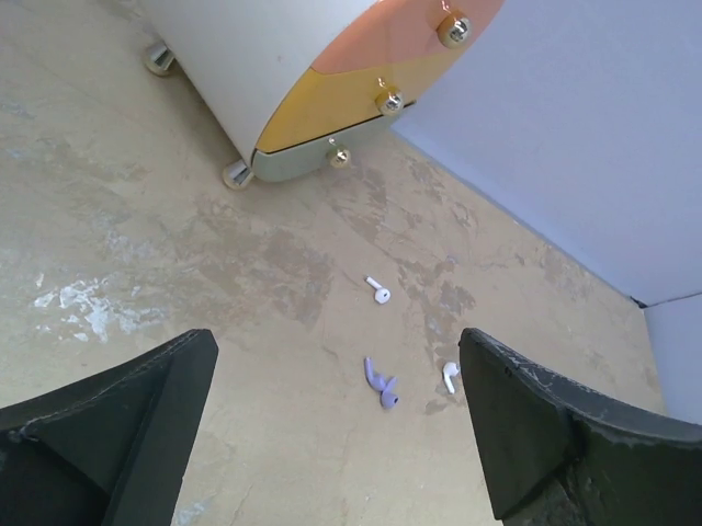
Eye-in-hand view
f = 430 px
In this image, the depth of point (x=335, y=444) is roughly 36 cm.
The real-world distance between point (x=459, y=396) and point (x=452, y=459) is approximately 7 cm.
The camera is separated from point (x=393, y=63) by 29 cm.
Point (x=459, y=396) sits 47 cm from the camera.
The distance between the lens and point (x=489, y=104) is 54 cm.
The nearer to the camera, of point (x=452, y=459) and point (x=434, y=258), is point (x=452, y=459).
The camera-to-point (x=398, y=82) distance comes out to 33 cm.
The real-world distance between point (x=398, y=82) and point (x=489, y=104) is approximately 26 cm.
